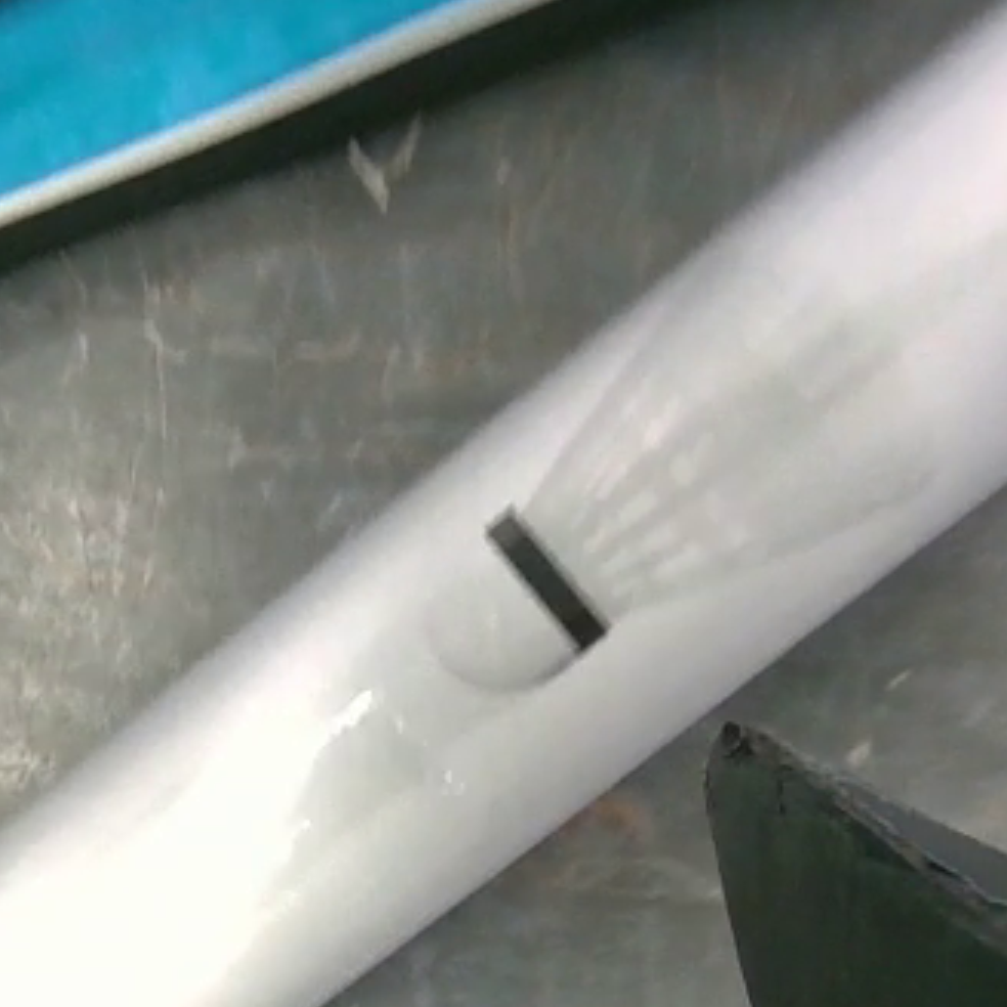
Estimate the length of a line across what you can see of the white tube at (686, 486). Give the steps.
Physical size ≈ 6.1 cm
Edge pixels: (582, 350), (800, 636)
Size in the image = √((800 - 582)² + (636 - 350)²) = 360 px
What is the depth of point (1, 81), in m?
0.248
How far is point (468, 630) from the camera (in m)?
0.216
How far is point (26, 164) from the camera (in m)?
0.248
